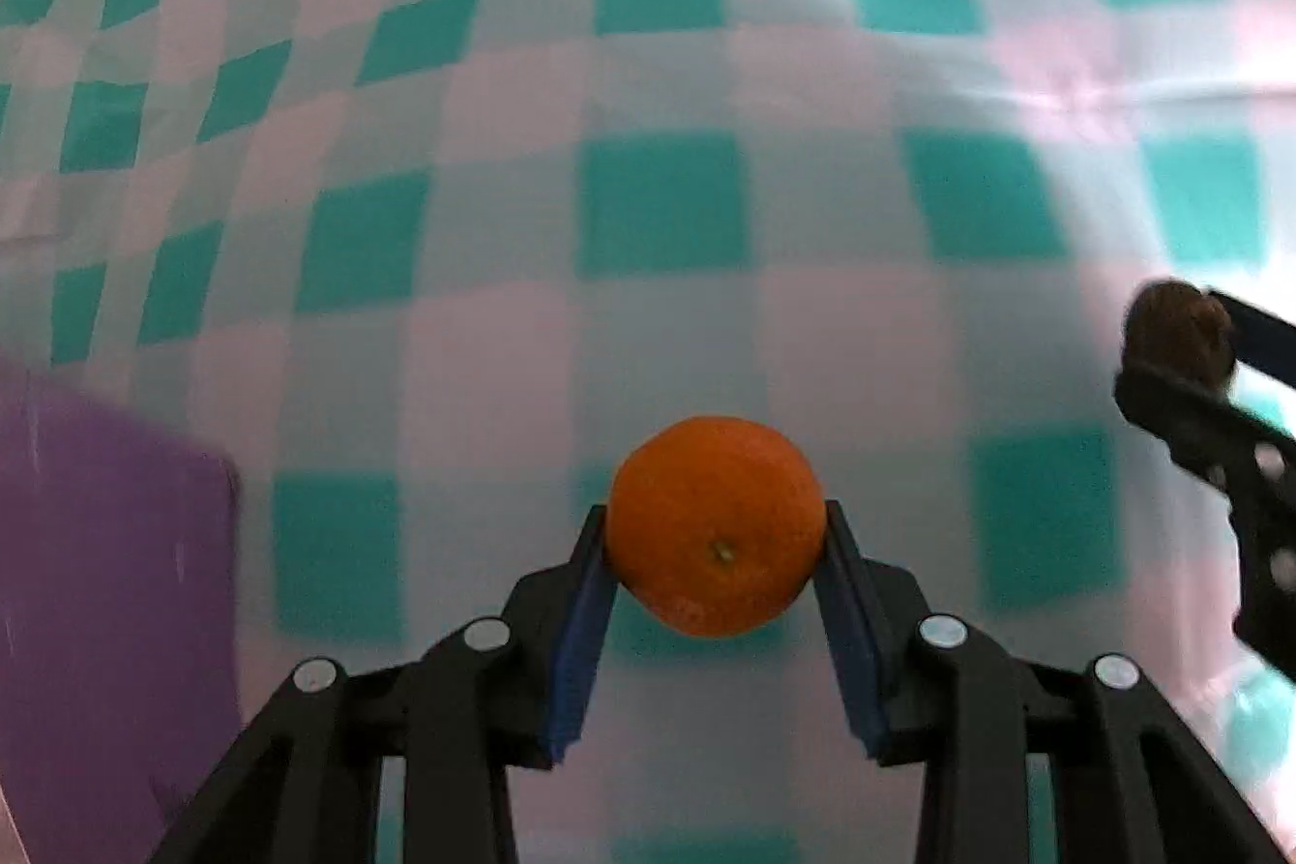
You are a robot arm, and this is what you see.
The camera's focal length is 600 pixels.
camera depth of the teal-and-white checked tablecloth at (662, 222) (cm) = 24.7
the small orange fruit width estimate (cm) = 3.9
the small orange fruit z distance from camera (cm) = 9.6
